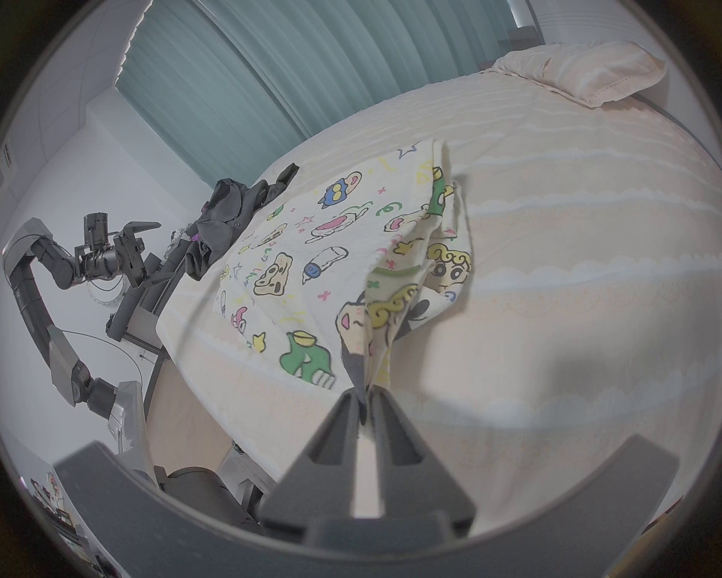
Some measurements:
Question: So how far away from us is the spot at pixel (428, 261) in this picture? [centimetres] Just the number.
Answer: 11.7

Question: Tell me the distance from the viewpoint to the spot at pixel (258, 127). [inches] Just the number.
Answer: 51.0

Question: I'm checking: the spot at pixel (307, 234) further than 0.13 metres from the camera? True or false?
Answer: true

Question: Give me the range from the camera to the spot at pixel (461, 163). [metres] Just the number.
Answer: 0.184

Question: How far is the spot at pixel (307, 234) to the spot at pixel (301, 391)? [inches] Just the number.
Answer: 5.2

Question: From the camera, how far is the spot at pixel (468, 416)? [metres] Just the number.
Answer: 0.078

